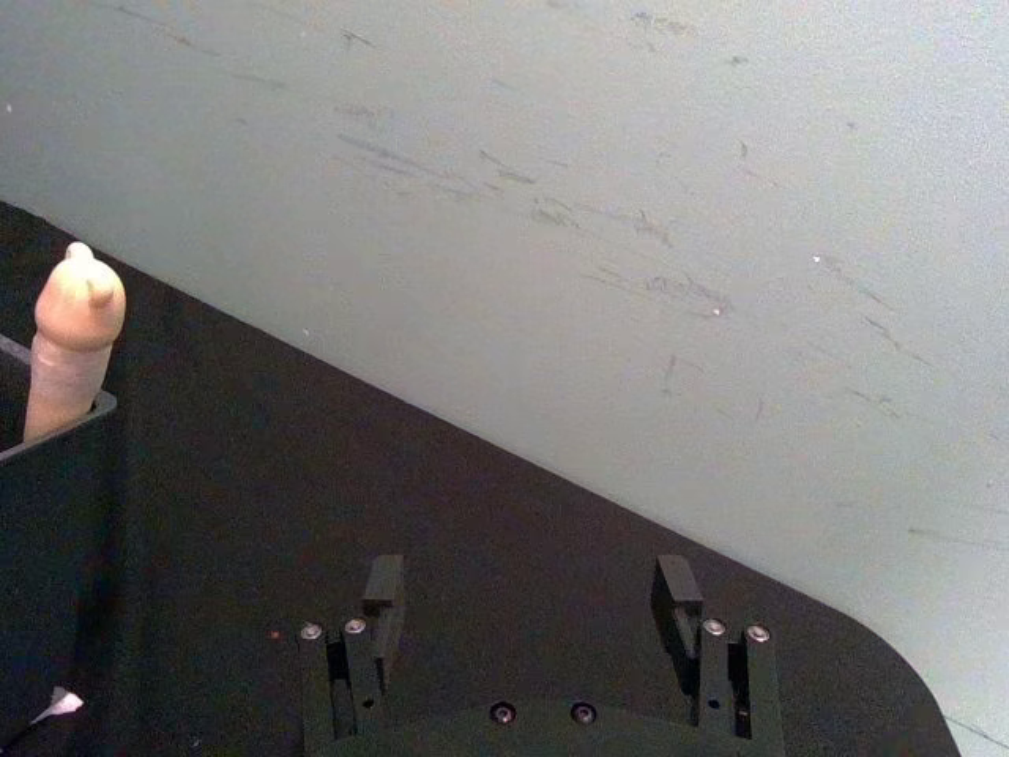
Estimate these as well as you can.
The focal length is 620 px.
The spoon — real length? -> Roughly 4.5 cm.
How far into the scene is the holder, counting from the camera? -> That's 16.3 cm.
Please give distance of the spoon near [76, 331] from the holder near [57, 519]. -> Looks like 5.7 cm.
